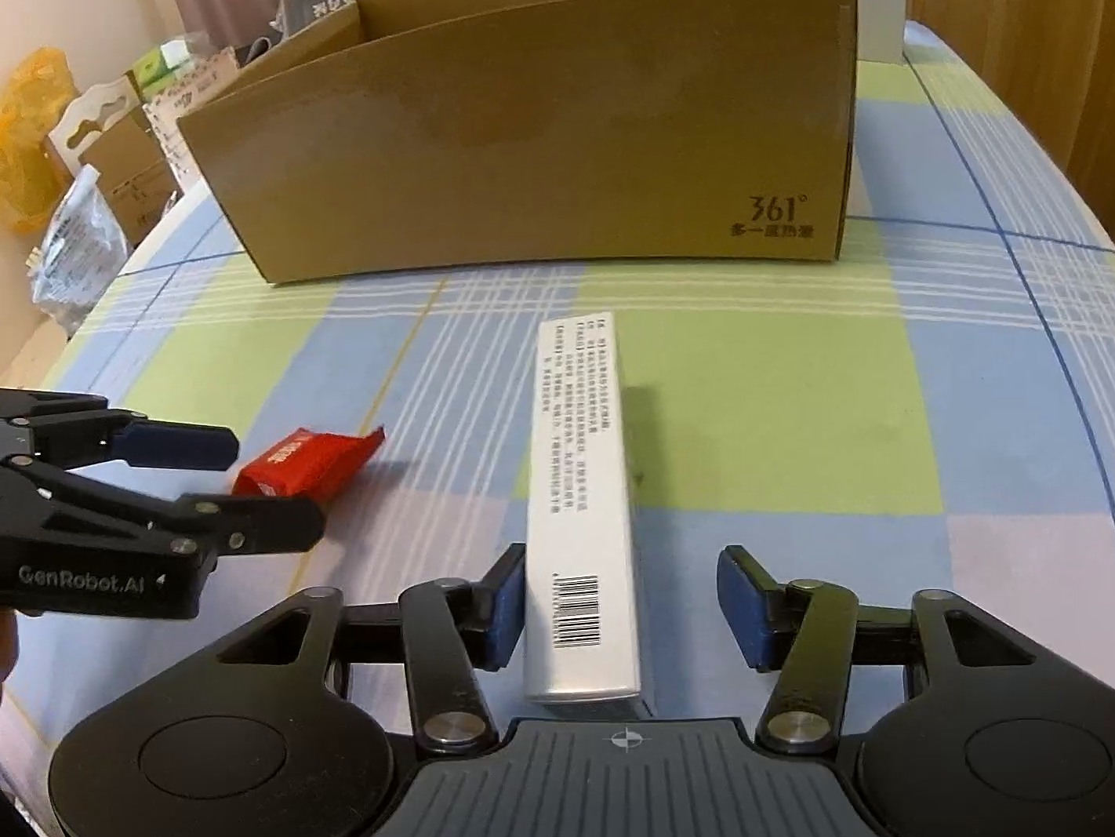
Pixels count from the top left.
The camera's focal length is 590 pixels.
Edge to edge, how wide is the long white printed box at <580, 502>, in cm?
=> About 2.3 cm.
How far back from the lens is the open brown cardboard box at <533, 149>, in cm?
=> About 21.9 cm from the camera.
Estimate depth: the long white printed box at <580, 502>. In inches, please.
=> Maybe 5.0 in.
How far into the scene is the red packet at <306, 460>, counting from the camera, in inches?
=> 7.0 in, roughly.
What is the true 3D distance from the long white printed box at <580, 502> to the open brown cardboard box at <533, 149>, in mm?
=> About 159 mm, straight-line.
